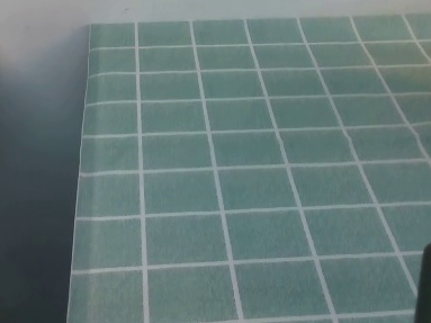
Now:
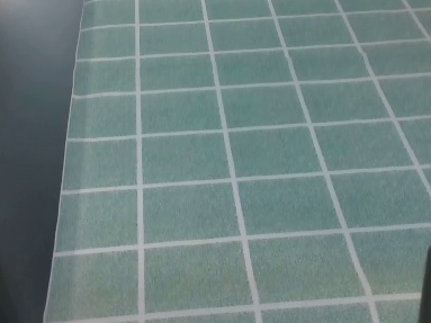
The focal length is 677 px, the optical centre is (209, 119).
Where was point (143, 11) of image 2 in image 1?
[144, 88]
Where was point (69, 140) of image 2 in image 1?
[77, 218]
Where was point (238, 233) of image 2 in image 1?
[235, 317]
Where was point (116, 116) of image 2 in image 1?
[121, 195]
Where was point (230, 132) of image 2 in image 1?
[227, 214]
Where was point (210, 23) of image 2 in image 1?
[207, 101]
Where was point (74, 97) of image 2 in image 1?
[81, 175]
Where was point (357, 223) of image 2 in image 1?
[344, 309]
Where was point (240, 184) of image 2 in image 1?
[237, 267]
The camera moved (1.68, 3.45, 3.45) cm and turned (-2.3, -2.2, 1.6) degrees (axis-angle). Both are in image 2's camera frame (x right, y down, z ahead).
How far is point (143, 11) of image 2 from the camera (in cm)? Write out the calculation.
Match in image 1: (144, 88)
Lens distortion: small
Corrected for the turn = (144, 88) rotated by (2.3, 2.2, -1.6) degrees = (169, 62)
Parallax in y = 62 − 11 = 51 px
Pixels from centre = 62 − 119 = -57 px
Depth = (focal length × move down − pixels from centre × move ahead) / parallax = (677 × 3.45 − (-57) × 3.45) / 51 = (2335.65 − (-196.65)) / 51 = 2532.3 / 51 = 49.7 cm
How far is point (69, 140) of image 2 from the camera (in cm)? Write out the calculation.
Match in image 1: (77, 218)
Lens distortion: small
Corrected for the turn = (77, 218) rotated by (2.3, 2.2, -1.6) degrees = (107, 193)
Parallax in y = 193 − 140 = 53 px
Pixels from centre = 193 − 119 = 74 px
Depth = (focal length × move down − pixels from centre × move ahead) / parallax = (677 × 3.45 − 74 × 3.45) / 53 = (2335.65 − 255.3) / 53 = 2080.35 / 53 = 39.3 cm
